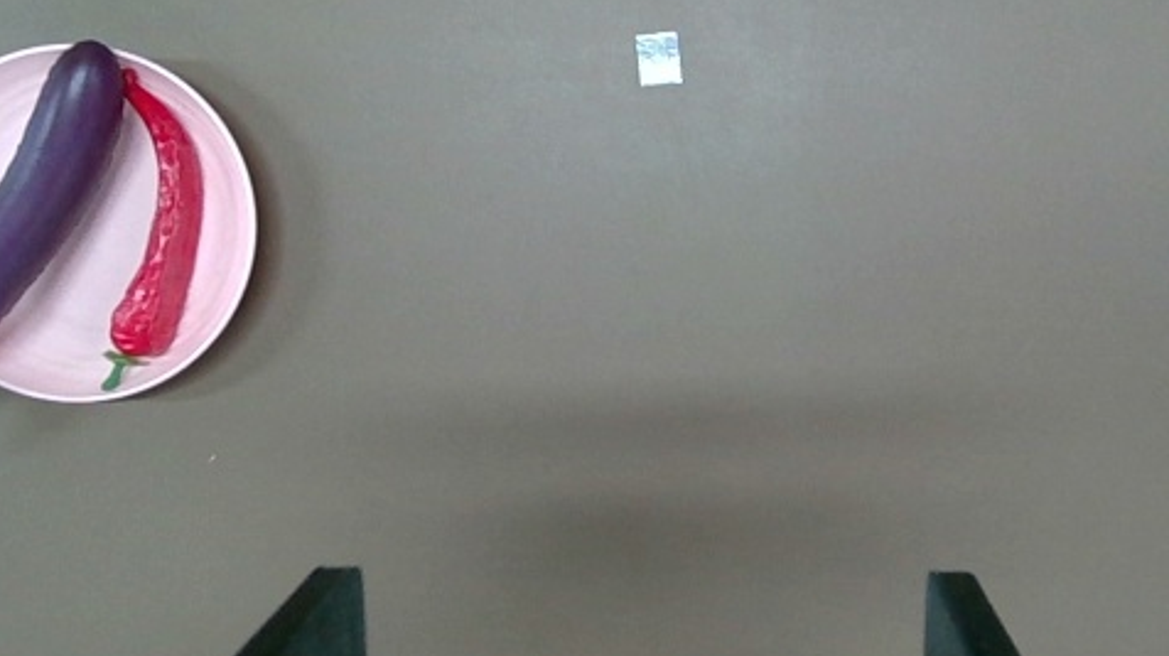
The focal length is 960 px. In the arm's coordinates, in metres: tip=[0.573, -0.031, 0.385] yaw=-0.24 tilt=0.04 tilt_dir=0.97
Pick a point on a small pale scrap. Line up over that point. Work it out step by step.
Small pale scrap: at (659, 60)
Where the gripper would land: (683, 302)
Offset right in the picture ≈ -0.011 m
Offset up in the picture ≈ 0.140 m
Picture right, in the arm's axes = (cos(yaw), sin(yaw)) = (cos(-0.24), sin(-0.24)) = (0.971, -0.238)
Picture up, in the arm's axes = (-sin(yaw), cos(yaw)) = (0.238, 0.971)
Move = offset right * picture right + offset up * picture up = -0.011 * (0.971, -0.238) + 0.140 * (0.238, 0.971) = (0.023, 0.139) m
Goal = tip + move = (0.573, -0.031) + (0.023, 0.139) = (0.596, 0.108) m
Length of the move = sqrt(0.023^2 + 0.139^2) = 0.141 m
Already lined up (within 0.02 m)? 0.141 >= 0.02, so no
